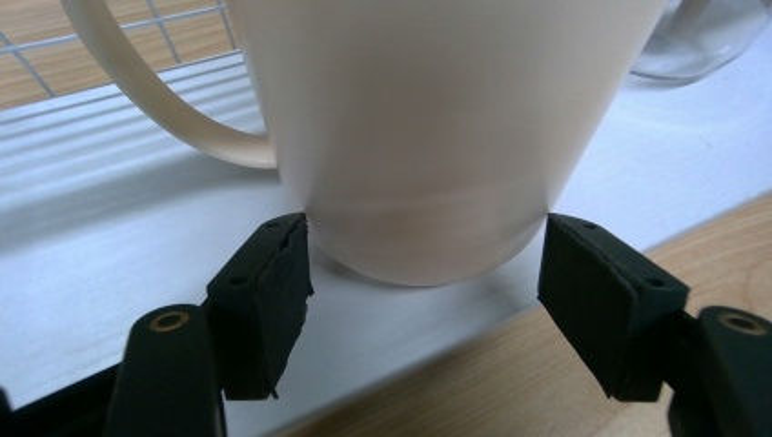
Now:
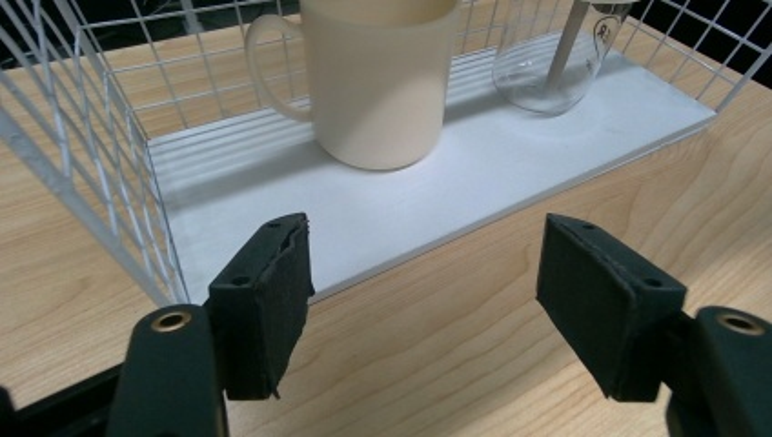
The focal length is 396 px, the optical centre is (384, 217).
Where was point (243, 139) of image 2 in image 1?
[132, 120]
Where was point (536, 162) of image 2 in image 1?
[653, 176]
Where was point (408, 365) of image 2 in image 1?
out of view
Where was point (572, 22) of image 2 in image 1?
out of view
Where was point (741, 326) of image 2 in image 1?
on the gripper
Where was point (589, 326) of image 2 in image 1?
on the gripper
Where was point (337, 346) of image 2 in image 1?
out of view
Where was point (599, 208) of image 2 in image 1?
out of view
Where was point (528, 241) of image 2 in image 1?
hidden
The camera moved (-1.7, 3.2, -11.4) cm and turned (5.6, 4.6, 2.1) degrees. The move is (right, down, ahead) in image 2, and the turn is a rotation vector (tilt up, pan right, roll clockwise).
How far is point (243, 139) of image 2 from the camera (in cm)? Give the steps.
In image 1: (132, 120)
Lens distortion: small
Corrected for the turn = (132, 120) rotated by (-5.6, -4.6, -2.1) degrees = (87, 166)
Disparity in x = 87 − 243 = -156 px
Pixels from centre = 87 − 384 = -297 px
Depth = (focal length × move right − pixels from centre × move ahead) ÷ disparity = (396 × (-1.7) − (-297) × (-11.4)) ÷ (-156) = (-673.2 − 3385.8) ÷ (-156) = -4059 ÷ (-156) = 26.0 cm
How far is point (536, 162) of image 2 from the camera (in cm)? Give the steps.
In image 1: (653, 176)
Lens distortion: small
Corrected for the turn = (653, 176) rotated by (-5.6, -4.6, -2.1) degrees = (606, 207)
Disparity in x = 606 − 536 = 70 px
Pixels from centre = 606 − 384 = 222 px
Depth = (focal length × move right − pixels from centre × move ahead) ÷ disparity = (396 × (-1.7) − 222 × (-11.4)) ÷ 70 = (-673.2 − (-2530.8)) ÷ 70 = 1857.6 ÷ 70 = 26.5 cm
